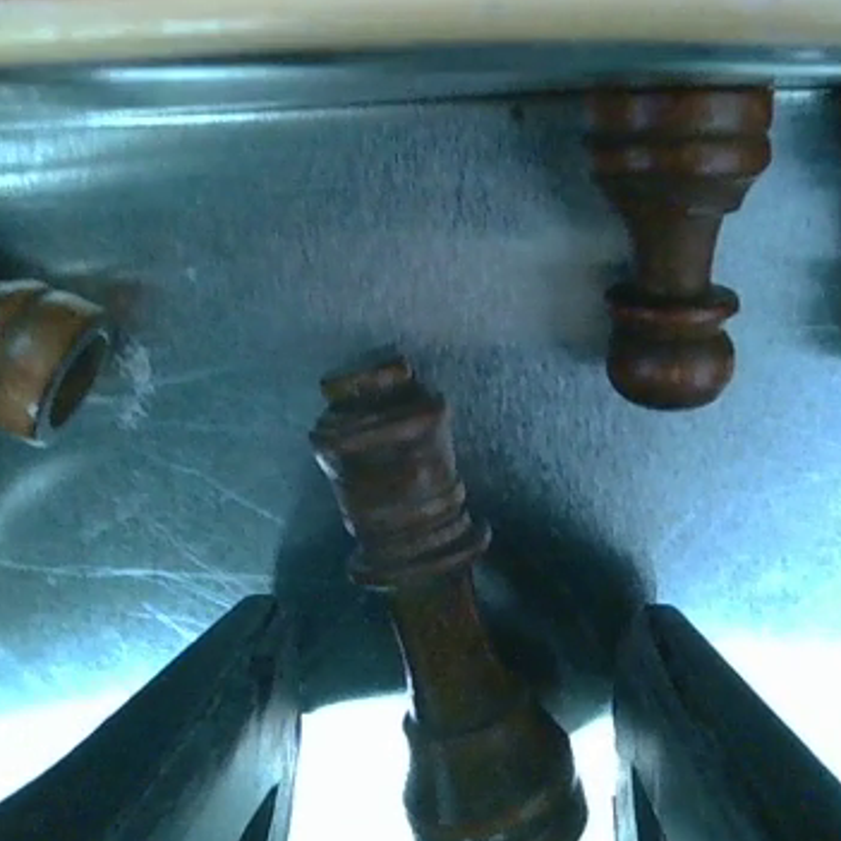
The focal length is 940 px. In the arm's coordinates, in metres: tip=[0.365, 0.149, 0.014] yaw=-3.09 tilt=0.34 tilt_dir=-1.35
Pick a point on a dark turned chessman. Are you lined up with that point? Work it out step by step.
Dark turned chessman: at (494, 799)
Spot straight below the gripper: (468, 640)
Error right in the picture ≈ 0.002 m
Error up in the picture ≈ -0.010 m
Picture right, in the arm's axes = (cos(yaw), sin(yaw)) = (cos(-3.09), sin(-3.09)) = (-0.999, -0.052)
Picture up, in the arm's axes = (-sin(yaw), cos(yaw)) = (0.052, -0.999)
Move = error right × picture right + error up × picture up = 0.002 × (-0.999, -0.052) + (-0.010) × (0.052, -0.999) = (-0.003, 0.010) m
Goal = tip + move = (0.365, 0.149) + (-0.003, 0.010) = (0.362, 0.159) m
Distance to move = √((-0.003)² + 0.010²) = 0.010 m
Lined up (within 0.02 m)? 0.010 < 0.02, so yes
